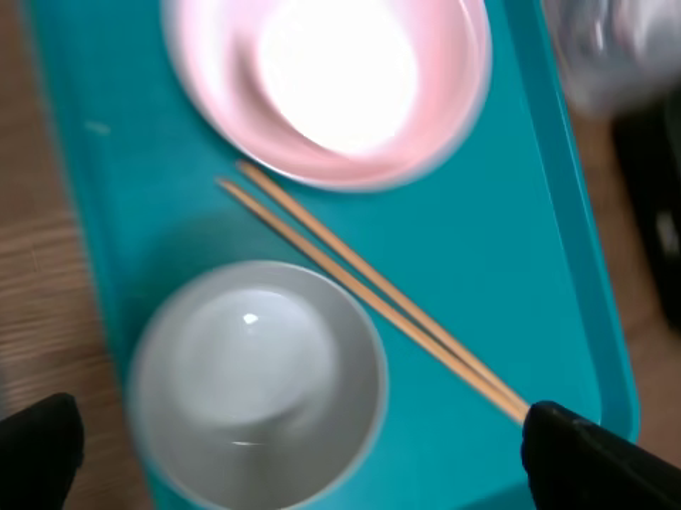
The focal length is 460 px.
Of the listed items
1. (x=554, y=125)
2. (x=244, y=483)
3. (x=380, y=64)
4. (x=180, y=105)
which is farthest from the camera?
(x=554, y=125)

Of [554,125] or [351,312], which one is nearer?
[351,312]

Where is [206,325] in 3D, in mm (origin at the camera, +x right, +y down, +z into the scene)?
(-75, 39, 251)

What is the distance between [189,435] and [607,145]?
33.5 cm

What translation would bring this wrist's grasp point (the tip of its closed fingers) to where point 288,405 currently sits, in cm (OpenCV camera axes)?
(-2.2, 5.3, 16.8)

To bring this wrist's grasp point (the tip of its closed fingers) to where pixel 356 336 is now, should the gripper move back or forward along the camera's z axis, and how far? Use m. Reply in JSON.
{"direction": "forward", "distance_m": 0.149}

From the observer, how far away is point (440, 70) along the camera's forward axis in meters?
0.297

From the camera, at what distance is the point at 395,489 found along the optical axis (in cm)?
28.4

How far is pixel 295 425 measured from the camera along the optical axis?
260 mm

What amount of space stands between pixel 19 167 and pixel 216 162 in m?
0.106

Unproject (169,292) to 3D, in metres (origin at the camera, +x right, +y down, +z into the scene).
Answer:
(-0.096, 0.021, 0.252)

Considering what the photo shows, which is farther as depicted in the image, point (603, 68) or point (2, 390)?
point (603, 68)

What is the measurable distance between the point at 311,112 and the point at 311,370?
0.151 metres

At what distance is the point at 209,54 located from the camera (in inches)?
10.00

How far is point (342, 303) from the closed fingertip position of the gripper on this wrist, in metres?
0.143

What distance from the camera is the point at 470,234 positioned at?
0.998ft

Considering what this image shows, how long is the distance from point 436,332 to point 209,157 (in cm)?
17.3

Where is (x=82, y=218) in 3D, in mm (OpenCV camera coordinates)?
(-134, -19, 230)

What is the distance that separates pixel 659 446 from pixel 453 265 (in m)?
0.203

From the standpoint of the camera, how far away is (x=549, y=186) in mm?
321

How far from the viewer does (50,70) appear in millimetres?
229

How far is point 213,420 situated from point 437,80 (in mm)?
246

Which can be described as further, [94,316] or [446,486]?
[446,486]

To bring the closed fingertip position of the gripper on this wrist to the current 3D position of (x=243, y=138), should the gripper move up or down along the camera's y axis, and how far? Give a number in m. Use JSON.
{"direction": "up", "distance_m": 0.099}

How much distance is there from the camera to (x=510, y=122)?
31.6cm

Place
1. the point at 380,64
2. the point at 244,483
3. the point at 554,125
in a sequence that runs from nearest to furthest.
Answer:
the point at 244,483, the point at 380,64, the point at 554,125

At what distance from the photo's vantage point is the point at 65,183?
0.241 metres
